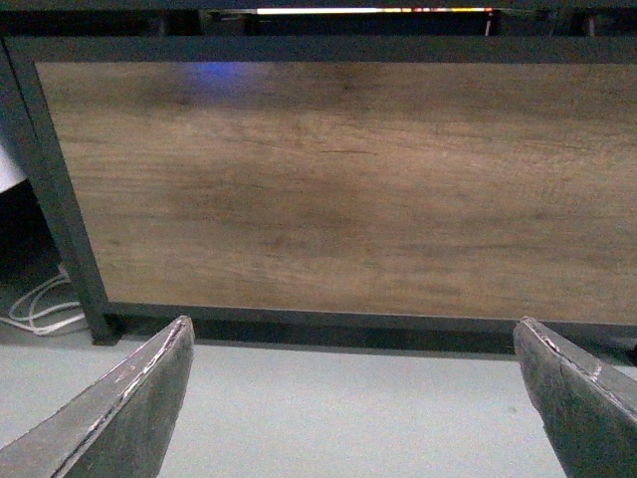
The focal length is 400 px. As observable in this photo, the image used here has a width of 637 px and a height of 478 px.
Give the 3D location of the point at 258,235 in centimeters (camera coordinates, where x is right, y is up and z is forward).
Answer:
(-9.0, 1.2, 60.4)

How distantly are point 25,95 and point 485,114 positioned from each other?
0.592 m

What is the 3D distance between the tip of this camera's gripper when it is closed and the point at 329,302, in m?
0.578

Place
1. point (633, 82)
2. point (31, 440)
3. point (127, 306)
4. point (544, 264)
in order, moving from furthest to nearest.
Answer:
point (127, 306) > point (544, 264) > point (633, 82) > point (31, 440)

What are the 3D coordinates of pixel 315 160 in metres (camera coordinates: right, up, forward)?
(-0.003, 0.112, 0.536)

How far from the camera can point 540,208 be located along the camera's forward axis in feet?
1.832

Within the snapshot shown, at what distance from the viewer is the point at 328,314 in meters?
0.687

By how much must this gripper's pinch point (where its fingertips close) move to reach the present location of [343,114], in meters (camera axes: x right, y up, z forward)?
(0.026, 0.187, 0.401)

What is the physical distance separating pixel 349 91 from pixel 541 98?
234mm

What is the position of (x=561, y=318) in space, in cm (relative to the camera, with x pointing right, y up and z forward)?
(40.5, -12.4, 65.1)

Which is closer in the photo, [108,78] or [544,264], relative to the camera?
[108,78]

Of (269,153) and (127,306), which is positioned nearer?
(269,153)

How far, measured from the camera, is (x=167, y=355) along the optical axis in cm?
8.5

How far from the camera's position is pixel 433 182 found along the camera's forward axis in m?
0.543

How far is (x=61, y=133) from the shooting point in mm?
536

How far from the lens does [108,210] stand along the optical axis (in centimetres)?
59.5

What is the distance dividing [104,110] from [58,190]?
0.154m

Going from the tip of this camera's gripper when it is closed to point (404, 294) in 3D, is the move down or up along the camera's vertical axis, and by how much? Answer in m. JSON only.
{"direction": "down", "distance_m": 0.061}

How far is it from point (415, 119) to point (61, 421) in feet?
1.645

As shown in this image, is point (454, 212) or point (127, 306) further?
point (127, 306)

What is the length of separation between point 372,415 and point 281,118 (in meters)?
0.491

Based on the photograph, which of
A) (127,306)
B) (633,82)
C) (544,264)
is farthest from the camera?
(127,306)

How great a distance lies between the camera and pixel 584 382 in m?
0.076

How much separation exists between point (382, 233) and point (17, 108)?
0.526m

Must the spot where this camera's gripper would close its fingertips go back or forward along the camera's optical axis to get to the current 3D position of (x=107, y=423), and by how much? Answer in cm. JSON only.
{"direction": "back", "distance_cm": 3.4}

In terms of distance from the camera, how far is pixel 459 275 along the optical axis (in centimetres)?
62.4

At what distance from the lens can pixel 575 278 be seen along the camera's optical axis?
61.0 cm
